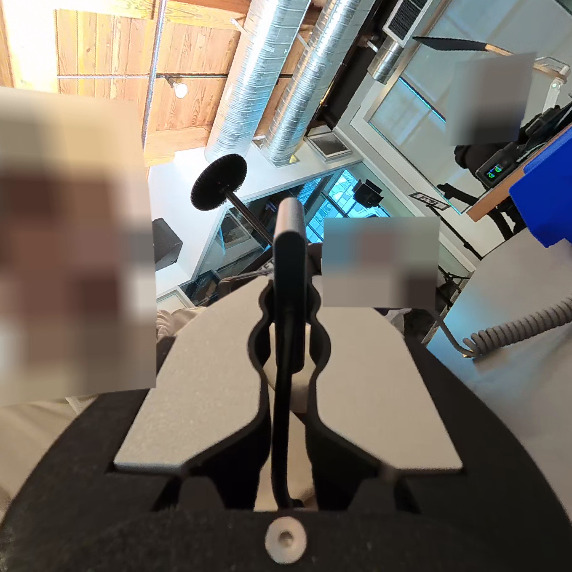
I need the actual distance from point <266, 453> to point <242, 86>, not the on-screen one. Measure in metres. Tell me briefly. Looks like 3.49 m.
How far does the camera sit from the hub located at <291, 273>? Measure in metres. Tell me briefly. Estimated at 0.11 m.
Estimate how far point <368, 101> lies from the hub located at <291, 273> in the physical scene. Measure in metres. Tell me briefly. Roughly 5.69 m.
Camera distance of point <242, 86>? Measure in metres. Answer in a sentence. Point <242, 86> sits about 3.07 m away.
